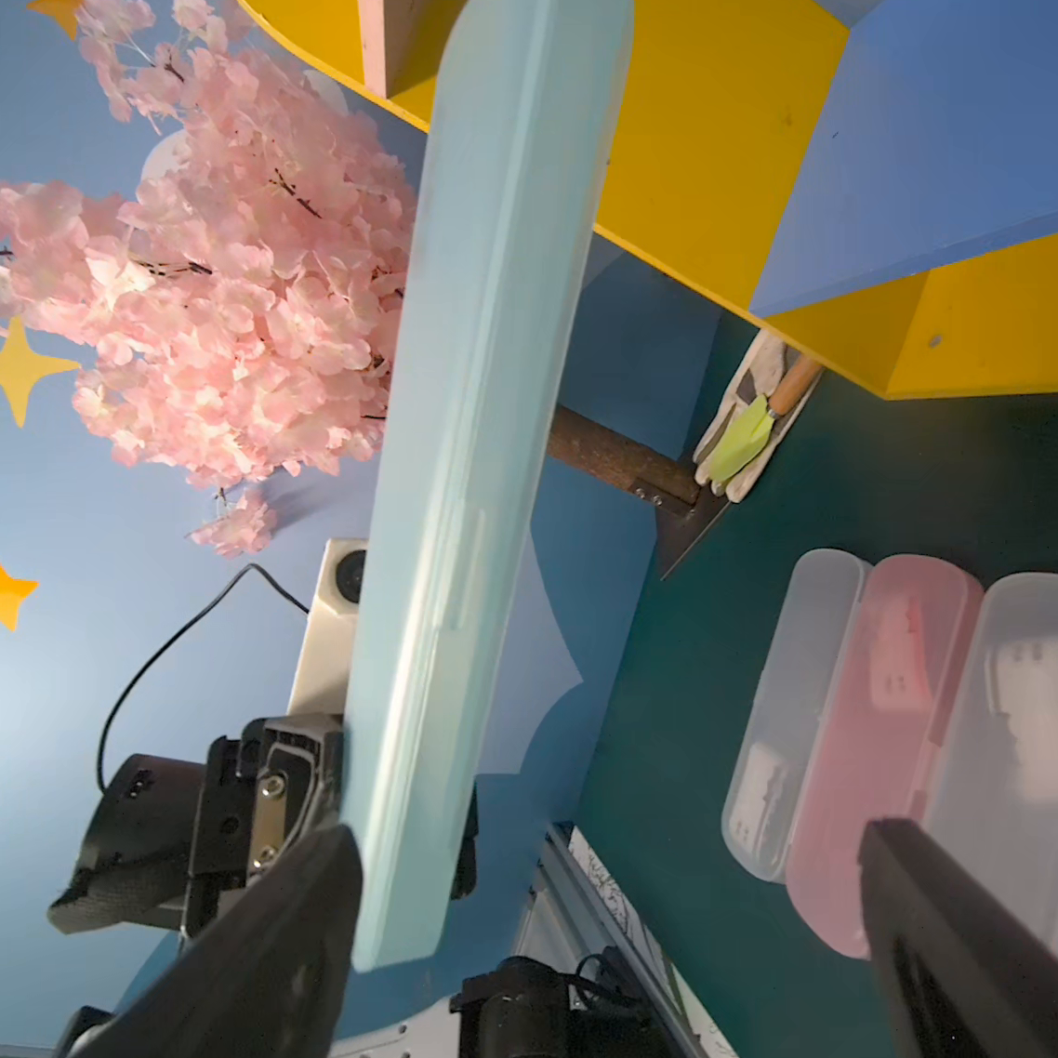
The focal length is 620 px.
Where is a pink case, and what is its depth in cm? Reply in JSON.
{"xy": [892, 696], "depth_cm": 37.3}
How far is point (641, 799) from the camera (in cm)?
60.9
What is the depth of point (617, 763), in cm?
67.6
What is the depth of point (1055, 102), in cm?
24.9
